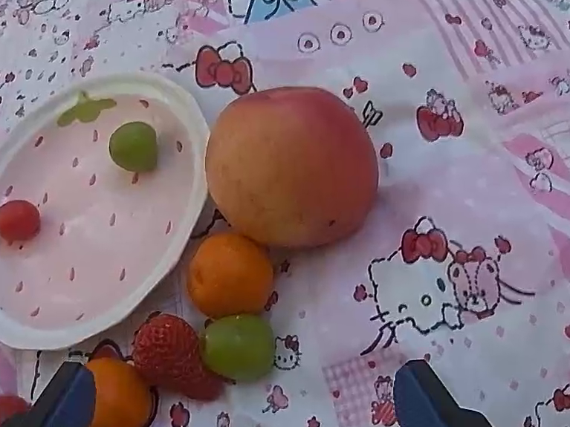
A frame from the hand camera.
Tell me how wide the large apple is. 7.8 cm.
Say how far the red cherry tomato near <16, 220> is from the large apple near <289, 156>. 20.1 cm.
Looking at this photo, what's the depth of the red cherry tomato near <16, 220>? 28.5 cm.
